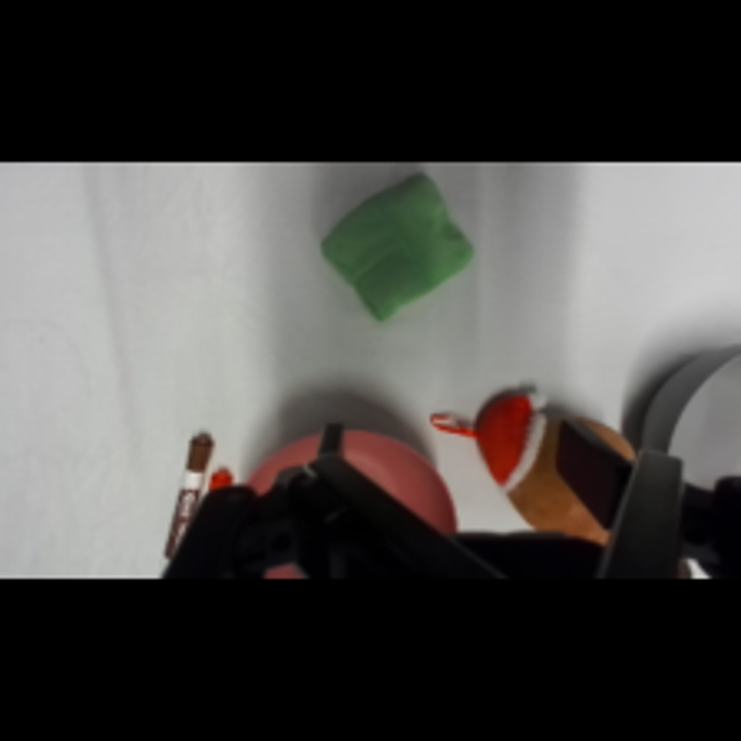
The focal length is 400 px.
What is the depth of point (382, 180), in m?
0.316
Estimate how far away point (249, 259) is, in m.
0.321
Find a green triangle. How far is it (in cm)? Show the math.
Position in the image: (398, 246)
Edges: (347, 282), (449, 209)
Size in the image = √((449 - 347)² + (282 - 209)²) = 125 px
Real size ≈ 9.6 cm
Distance from the camera = focal length · real size / size in the image = 400 · 9.6 / 125 = 30.7 cm
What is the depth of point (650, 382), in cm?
36.2
